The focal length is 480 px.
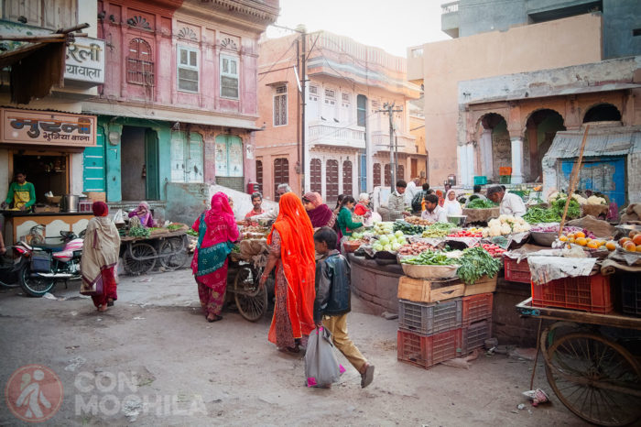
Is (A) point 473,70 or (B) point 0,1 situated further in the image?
(A) point 473,70

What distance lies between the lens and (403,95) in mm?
33844

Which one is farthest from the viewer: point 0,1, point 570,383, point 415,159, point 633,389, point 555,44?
point 415,159

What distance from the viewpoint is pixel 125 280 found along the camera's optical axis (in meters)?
10.6

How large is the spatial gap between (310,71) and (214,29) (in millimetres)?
8425

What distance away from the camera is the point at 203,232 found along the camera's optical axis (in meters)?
7.15

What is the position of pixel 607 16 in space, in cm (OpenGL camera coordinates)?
(1509, 1032, -2508)

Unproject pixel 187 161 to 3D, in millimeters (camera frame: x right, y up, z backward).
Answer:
(-5239, 2034, -18766)

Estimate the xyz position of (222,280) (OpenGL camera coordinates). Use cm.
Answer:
(-146, -100, -706)

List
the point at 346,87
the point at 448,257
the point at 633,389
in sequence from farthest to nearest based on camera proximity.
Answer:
the point at 346,87 → the point at 448,257 → the point at 633,389

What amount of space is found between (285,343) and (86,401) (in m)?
2.11

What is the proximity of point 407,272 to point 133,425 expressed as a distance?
3.05 metres

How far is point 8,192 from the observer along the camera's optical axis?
11.6 m

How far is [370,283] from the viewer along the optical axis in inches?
308

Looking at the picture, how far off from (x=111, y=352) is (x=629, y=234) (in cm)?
570

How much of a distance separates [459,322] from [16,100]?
7715 millimetres

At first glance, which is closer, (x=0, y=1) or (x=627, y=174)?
(x=0, y=1)

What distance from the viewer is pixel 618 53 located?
25.0 metres

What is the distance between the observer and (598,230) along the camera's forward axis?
22.4ft

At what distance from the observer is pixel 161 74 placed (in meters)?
17.6

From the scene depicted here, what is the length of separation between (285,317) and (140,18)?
1539 cm

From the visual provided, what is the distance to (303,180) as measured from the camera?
25719 millimetres

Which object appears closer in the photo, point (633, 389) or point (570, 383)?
point (633, 389)
